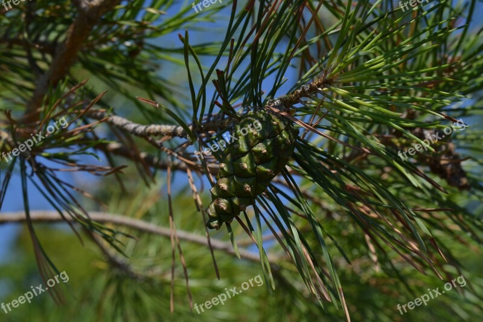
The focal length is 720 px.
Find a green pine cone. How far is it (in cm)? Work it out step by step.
Location: (250, 164)
Endpoints: (211, 228), (278, 117)
Span in pixels = sqrt((278 - 211)**2 + (228 - 117)**2) = 130 px
Physical span ~ 4.8 cm
Distance from the camera = focal length * physical span / span in pixels = 720 * 4.8 / 130 = 26.6 cm
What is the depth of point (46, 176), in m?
0.323
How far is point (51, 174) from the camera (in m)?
0.324
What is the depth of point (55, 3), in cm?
37.7
